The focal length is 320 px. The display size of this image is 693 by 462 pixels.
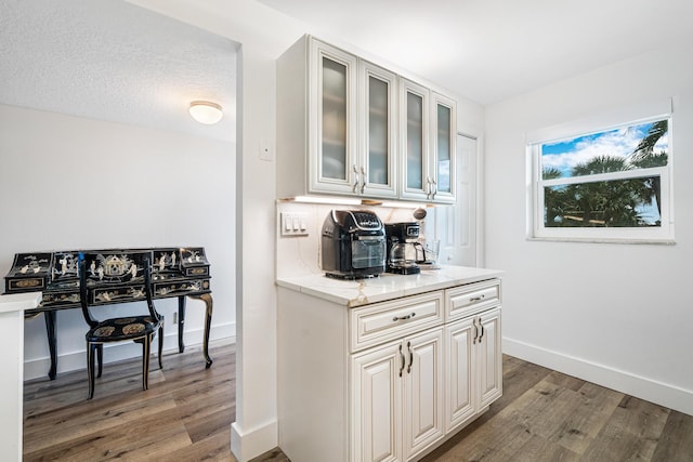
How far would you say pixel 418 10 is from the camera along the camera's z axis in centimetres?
179

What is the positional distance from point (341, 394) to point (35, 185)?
3108 millimetres

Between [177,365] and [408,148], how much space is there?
2.71m

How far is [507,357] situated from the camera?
9.59ft

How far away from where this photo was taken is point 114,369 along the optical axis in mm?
2771

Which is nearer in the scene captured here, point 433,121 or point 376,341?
point 376,341

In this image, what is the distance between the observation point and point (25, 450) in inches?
67.6

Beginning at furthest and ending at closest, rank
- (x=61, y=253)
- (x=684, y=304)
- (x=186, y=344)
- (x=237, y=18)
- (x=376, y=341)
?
(x=186, y=344), (x=61, y=253), (x=684, y=304), (x=237, y=18), (x=376, y=341)

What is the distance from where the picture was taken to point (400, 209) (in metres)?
2.39

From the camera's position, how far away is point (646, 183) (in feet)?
7.48

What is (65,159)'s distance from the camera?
2771 mm

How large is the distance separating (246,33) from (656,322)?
3185 mm

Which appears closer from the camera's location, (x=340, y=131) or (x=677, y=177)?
(x=340, y=131)

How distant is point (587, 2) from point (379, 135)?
4.30 ft

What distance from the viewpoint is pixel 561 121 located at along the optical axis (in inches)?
104

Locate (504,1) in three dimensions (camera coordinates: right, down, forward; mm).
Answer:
(851, -1240, 1710)

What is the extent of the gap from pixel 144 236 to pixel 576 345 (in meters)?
3.97

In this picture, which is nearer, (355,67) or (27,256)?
(355,67)

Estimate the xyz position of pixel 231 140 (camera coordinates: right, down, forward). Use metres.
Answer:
(-1.30, -1.03, 3.58)

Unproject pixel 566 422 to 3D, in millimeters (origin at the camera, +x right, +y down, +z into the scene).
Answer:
(1351, 1175, 1941)

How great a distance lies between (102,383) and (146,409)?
2.34ft

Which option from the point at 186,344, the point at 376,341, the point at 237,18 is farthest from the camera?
the point at 186,344

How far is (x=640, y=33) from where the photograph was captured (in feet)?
6.46
